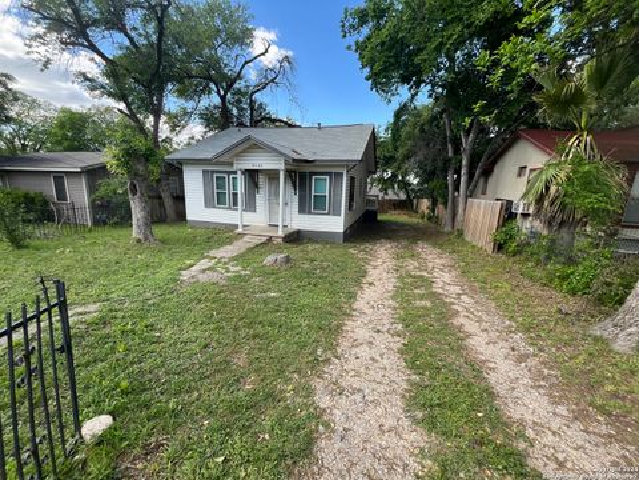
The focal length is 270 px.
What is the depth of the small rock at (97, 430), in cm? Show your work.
Endpoints: (82, 438), (111, 415)
Real span ~ 28.4 cm
Span in pixels = sqrt((111 - 82)**2 + (438 - 415)**2) = 37 px
Depth = focal length * real span / span in pixels = 270 * 28.4 / 37 = 207.2 cm
